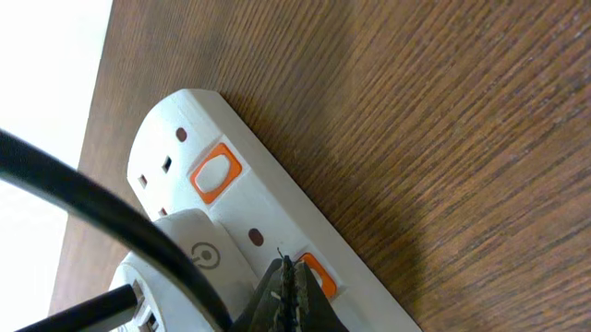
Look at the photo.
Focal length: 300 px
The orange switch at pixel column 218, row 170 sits 11.5 cm from the camera.
